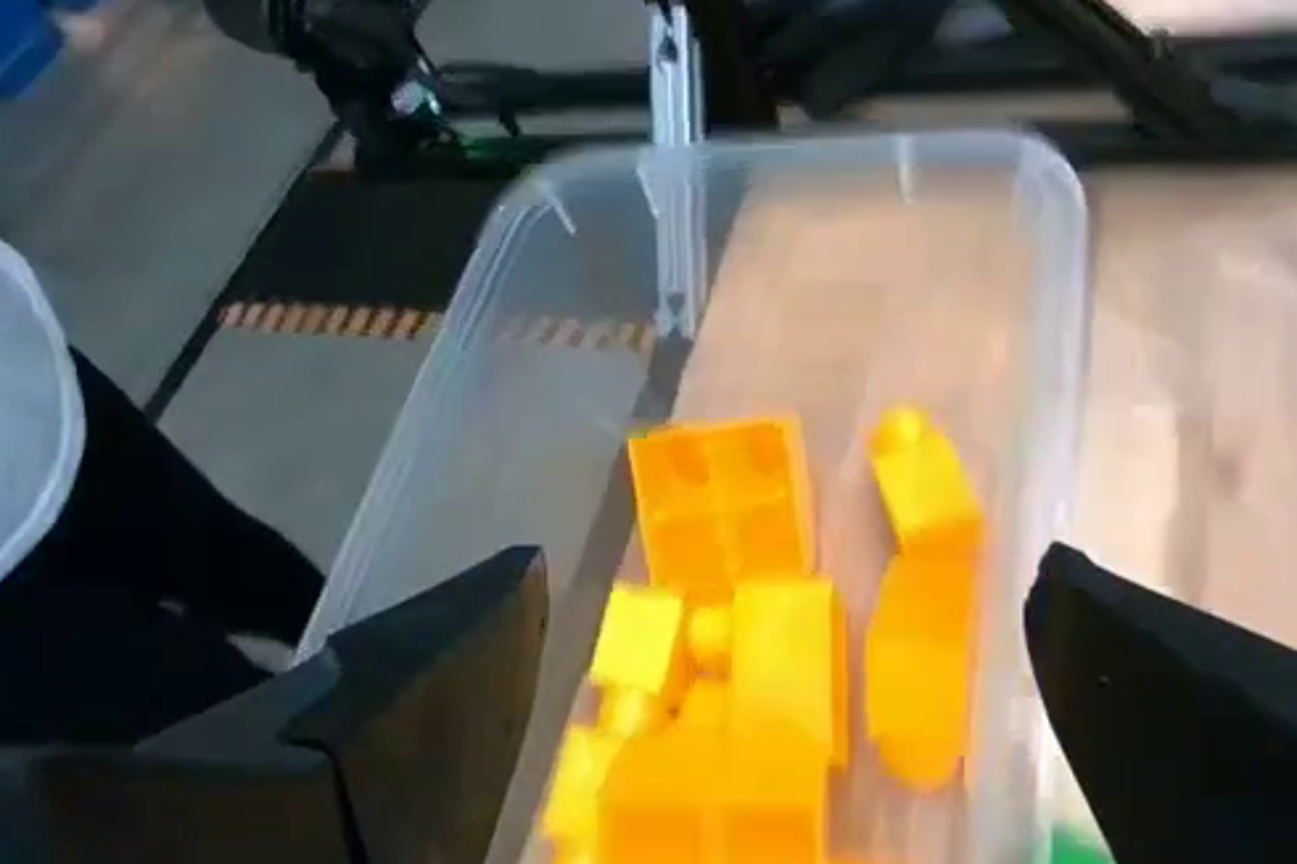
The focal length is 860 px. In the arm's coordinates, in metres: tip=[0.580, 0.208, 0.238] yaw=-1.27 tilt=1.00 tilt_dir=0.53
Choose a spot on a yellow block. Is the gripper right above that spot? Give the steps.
Yellow block: pixel (722, 503)
Going straight down, the gripper lands at: (973, 852)
Gap right in the image ≈ -0.070 m
Gap up in the image ≈ 0.119 m
Image right, in the arm's axes = (cos(yaw), sin(yaw)) = (cos(-1.27), sin(-1.27)) = (0.296, -0.955)
Image up, in the arm's axes = (-sin(yaw), cos(yaw)) = (0.955, 0.296)
Move = gap right × image right + gap up × image up = -0.070 × (0.296, -0.955) + 0.119 × (0.955, 0.296) = (0.093, 0.102) m
Goal = tip + move = (0.580, 0.208) + (0.093, 0.102) = (0.673, 0.310) m
Distance to move = √(0.093² + 0.102²) = 0.138 m
Lined up (within 0.02 m)? 0.138 ≥ 0.02, so no
